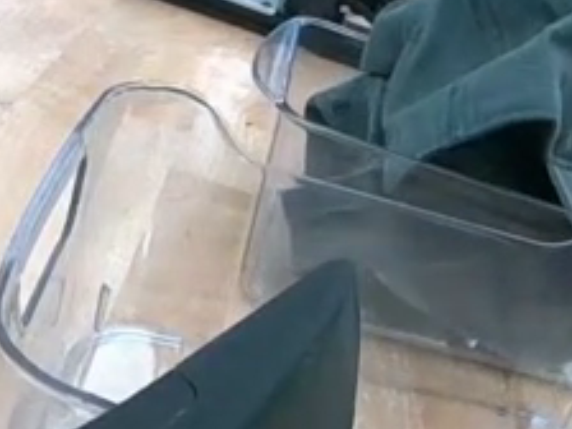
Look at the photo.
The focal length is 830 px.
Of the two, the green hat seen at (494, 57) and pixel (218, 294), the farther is pixel (218, 294).
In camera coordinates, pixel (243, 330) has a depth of 86 mm.
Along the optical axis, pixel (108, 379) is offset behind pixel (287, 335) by 258 mm.
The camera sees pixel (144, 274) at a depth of 391 mm.
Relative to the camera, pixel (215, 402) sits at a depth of 71 mm.
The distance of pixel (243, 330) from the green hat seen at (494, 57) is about 284 mm.
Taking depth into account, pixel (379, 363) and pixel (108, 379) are 125 mm apart.
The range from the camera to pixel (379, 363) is 397 mm.
